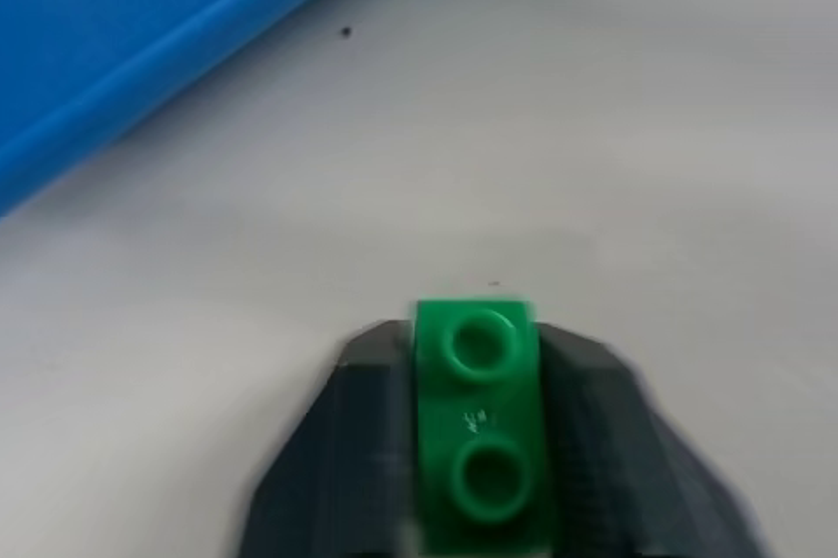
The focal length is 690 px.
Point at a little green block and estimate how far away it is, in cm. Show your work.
Position in the image: (474, 425)
Endpoints: (481, 299), (484, 554)
Apparent span = sqrt((484 - 481)^2 + (554 - 299)^2) = 255 px
Actual span ≈ 3.2 cm
Distance from the camera = focal length * actual span / apparent span = 690 * 3.2 / 255 = 8.7 cm
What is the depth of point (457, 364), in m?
0.09
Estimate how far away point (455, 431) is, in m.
0.09
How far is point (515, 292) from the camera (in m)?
0.11
